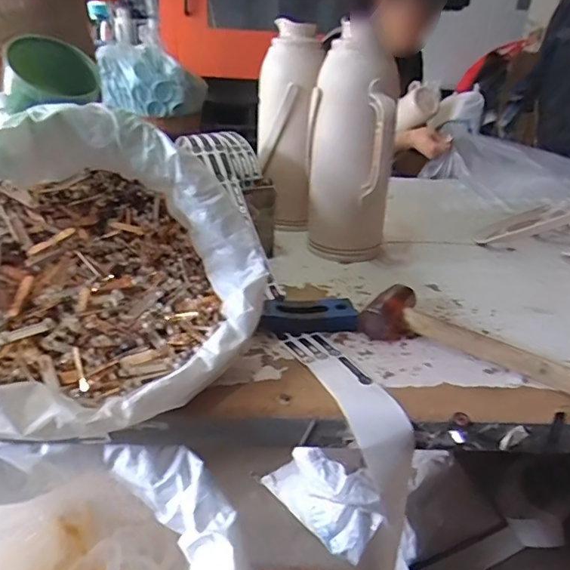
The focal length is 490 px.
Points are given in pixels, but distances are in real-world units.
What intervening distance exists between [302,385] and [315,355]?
59mm

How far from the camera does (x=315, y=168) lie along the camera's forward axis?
0.842 metres

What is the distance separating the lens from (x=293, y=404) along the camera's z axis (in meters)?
0.503

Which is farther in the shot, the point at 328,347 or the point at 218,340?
the point at 328,347

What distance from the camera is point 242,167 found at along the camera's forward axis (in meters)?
0.823

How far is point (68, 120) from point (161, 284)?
19.8 cm

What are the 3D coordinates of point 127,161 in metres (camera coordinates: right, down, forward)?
(-0.174, -0.136, 0.539)

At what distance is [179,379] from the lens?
0.452 metres

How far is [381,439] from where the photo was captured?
48.6 cm

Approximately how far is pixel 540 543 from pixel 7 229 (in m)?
1.264

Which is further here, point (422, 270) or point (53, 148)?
point (422, 270)

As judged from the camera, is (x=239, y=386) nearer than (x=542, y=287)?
Yes

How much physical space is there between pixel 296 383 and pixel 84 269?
0.910 ft

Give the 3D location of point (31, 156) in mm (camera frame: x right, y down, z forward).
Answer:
(-252, -127, 484)

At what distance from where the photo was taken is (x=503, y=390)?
54.4cm

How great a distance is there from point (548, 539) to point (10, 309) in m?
1.235

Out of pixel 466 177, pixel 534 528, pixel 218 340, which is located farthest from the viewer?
pixel 466 177

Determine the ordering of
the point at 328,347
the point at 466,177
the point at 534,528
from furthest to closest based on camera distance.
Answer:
1. the point at 466,177
2. the point at 534,528
3. the point at 328,347

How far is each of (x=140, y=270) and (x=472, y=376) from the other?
40.9 cm

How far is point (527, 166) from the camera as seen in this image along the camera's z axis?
4.405 ft

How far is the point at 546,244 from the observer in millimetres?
984

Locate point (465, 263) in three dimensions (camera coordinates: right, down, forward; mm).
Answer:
(324, -39, 879)

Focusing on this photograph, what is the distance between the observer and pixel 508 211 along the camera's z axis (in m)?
1.171
